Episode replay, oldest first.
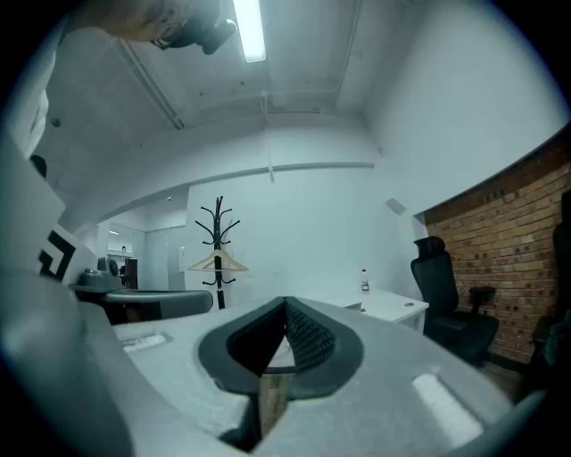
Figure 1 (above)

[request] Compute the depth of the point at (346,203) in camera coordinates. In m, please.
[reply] 1.37 meters
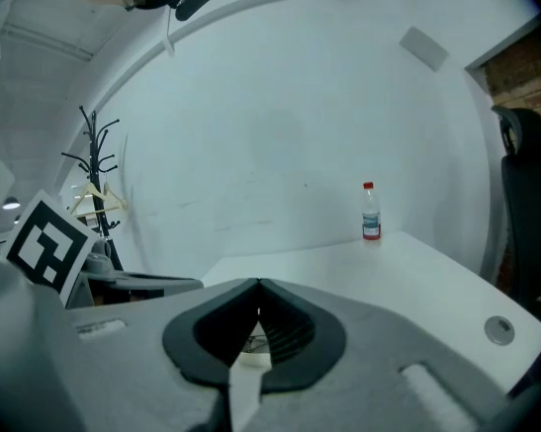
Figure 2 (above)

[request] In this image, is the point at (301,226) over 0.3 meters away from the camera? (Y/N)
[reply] Y
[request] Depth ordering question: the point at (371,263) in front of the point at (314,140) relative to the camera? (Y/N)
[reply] Y
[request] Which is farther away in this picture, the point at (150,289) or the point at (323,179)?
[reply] the point at (323,179)
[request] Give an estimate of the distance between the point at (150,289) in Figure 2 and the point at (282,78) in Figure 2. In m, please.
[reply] 0.78 meters
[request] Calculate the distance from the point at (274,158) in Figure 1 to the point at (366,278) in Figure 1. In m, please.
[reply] 1.58 meters
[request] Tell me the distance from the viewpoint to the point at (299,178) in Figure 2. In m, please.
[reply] 0.57 meters
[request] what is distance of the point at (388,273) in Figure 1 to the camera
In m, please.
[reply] 1.17 meters
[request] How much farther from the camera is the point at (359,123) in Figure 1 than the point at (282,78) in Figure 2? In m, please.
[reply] 1.13 meters
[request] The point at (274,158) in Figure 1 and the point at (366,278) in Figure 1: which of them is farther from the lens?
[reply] the point at (274,158) in Figure 1
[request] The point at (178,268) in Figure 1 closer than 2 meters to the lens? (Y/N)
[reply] N
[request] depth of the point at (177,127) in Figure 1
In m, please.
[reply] 1.62 meters
